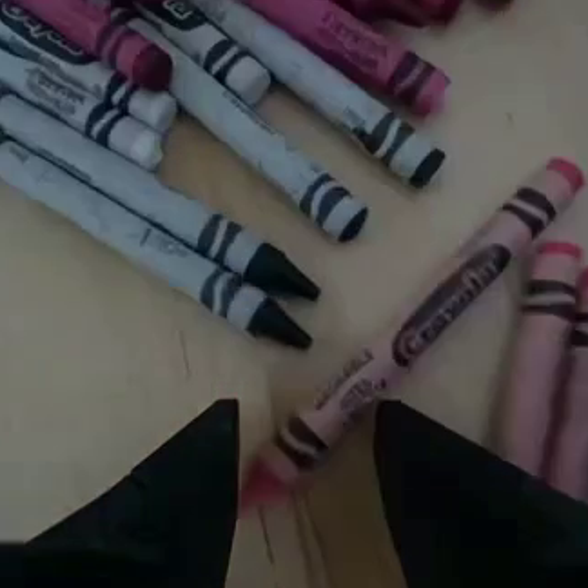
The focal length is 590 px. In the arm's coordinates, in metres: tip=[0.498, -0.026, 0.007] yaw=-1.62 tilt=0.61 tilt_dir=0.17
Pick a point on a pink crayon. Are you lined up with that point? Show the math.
Pink crayon: pixel (552, 294)
Spot straight below the gripper: (314, 430)
Offset right in the image: about 0.044 m
Offset up in the image: about 0.024 m
Image right, in the arm's axes = (cos(yaw), sin(yaw)) = (cos(-1.62), sin(-1.62)) = (-0.049, -0.999)
Image up, in the arm's axes = (-sin(yaw), cos(yaw)) = (0.999, -0.049)
Move = offset right * image right + offset up * image up = 0.044 * (-0.049, -0.999) + 0.024 * (0.999, -0.049) = (0.022, -0.045) m
Target = tip + move = (0.498, -0.026) + (0.022, -0.045) = (0.520, -0.071) m
Distance to move = sqrt(0.022^2 + (-0.045)^2) = 0.050 m
Lined up (within 0.02 m)? 0.050 >= 0.02, so no
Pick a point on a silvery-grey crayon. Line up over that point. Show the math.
Silvery-grey crayon: pixel (176, 213)
Spot straight below the gripper: (314, 430)
Offset right in the image: about -0.025 m
Offset up in the image: about 0.042 m
Image right, in the arm's axes = (cos(yaw), sin(yaw)) = (cos(-1.62), sin(-1.62)) = (-0.049, -0.999)
Image up, in the arm's axes = (-sin(yaw), cos(yaw)) = (0.999, -0.049)
Move = offset right * image right + offset up * image up = -0.025 * (-0.049, -0.999) + 0.042 * (0.999, -0.049) = (0.043, 0.023) m
Target = tip + move = (0.498, -0.026) + (0.043, 0.023) = (0.541, -0.003) m
Distance to move = sqrt(0.043^2 + 0.023^2) = 0.049 m
Lined up before moving (within 0.02 m)? 0.049 >= 0.02, so no
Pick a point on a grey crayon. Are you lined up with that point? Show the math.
Grey crayon: pixel (325, 89)
Spot straight below the gripper: (314, 430)
Offset right in the image: about 0.005 m
Offset up in the image: about 0.066 m
Image right, in the arm's axes = (cos(yaw), sin(yaw)) = (cos(-1.62), sin(-1.62)) = (-0.049, -0.999)
Image up, in the arm's axes = (-sin(yaw), cos(yaw)) = (0.999, -0.049)
Move = offset right * image right + offset up * image up = 0.005 * (-0.049, -0.999) + 0.066 * (0.999, -0.049) = (0.066, -0.008) m
Target = tip + move = (0.498, -0.026) + (0.066, -0.008) = (0.564, -0.034) m
Distance to move = sqrt(0.066^2 + (-0.008)^2) = 0.066 m
Lined up (within 0.02 m)? 0.066 >= 0.02, so no
